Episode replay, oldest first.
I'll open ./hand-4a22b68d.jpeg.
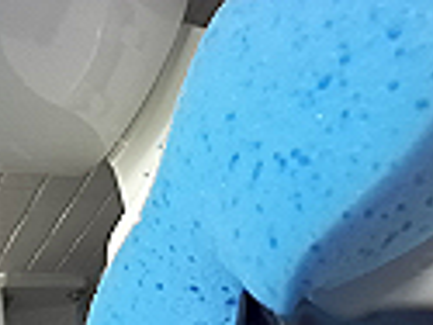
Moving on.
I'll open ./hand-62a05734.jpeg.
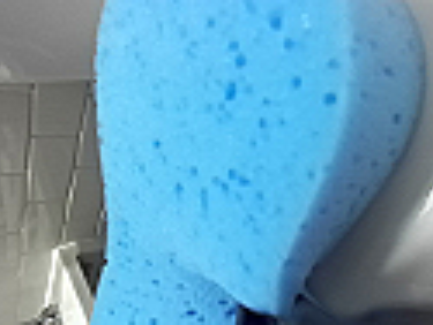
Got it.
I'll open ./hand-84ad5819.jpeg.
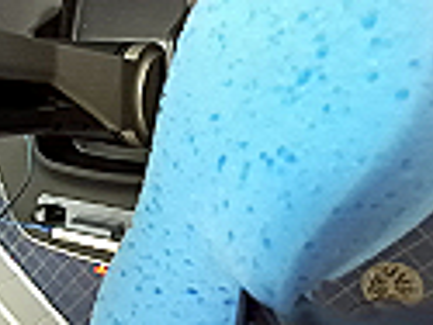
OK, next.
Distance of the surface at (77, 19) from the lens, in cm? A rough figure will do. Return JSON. {"value_cm": 44}
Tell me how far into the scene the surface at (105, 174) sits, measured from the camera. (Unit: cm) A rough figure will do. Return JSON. {"value_cm": 41}
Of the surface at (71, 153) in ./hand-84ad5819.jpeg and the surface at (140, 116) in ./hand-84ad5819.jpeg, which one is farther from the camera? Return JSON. {"value": "surface at (71, 153) in ./hand-84ad5819.jpeg"}
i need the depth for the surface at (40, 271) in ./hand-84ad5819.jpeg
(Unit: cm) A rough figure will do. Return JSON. {"value_cm": 95}
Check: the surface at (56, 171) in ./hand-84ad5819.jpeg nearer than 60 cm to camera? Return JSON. {"value": true}
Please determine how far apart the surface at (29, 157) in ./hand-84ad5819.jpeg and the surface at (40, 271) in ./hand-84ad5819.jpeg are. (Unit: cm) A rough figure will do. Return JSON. {"value_cm": 68}
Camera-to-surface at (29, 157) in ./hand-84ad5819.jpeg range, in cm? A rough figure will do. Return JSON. {"value_cm": 45}
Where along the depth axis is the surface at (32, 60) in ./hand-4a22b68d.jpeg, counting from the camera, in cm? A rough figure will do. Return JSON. {"value_cm": 31}
